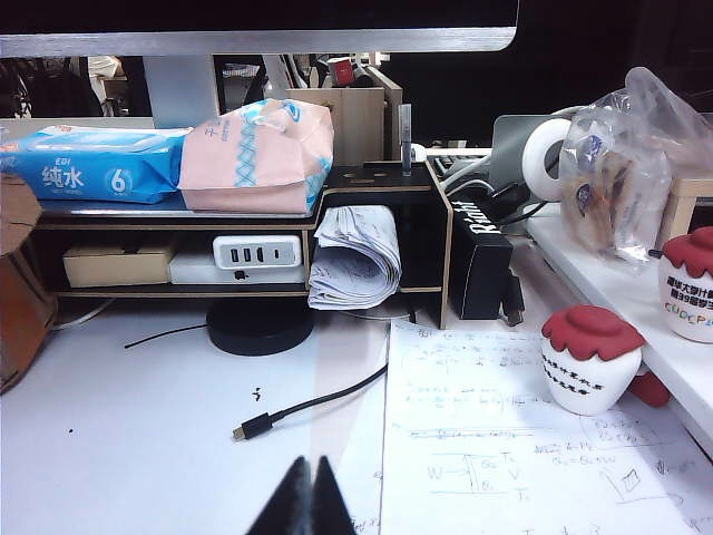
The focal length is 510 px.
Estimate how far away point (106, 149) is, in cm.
45.5
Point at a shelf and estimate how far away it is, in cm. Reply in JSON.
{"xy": [362, 178], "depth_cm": 55.5}
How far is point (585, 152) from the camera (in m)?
0.484
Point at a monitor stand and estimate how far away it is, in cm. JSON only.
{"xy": [259, 328], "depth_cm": 45.2}
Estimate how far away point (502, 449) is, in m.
0.342
